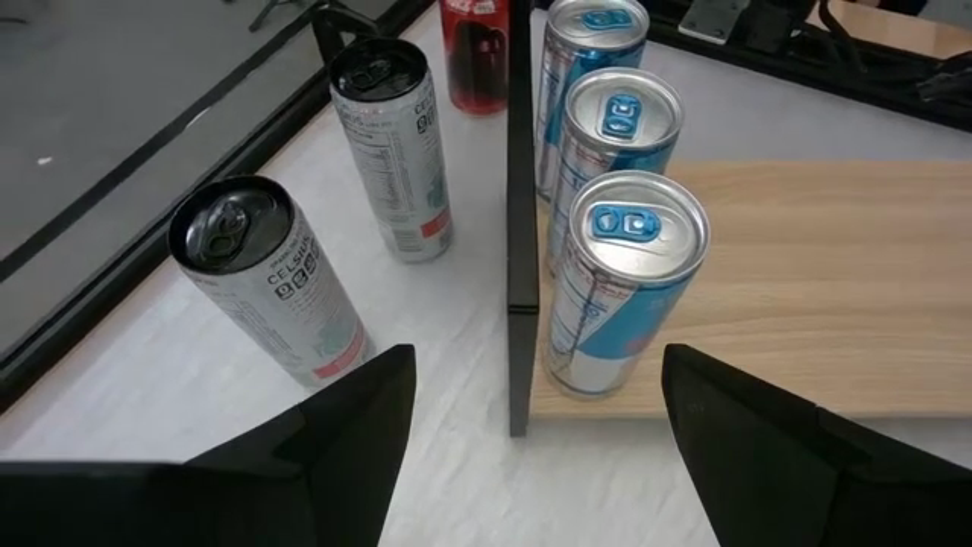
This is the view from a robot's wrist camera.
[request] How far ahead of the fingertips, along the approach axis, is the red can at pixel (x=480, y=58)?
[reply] About 36.8 centimeters along the axis.
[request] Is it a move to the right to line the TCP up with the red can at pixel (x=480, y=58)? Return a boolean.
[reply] False
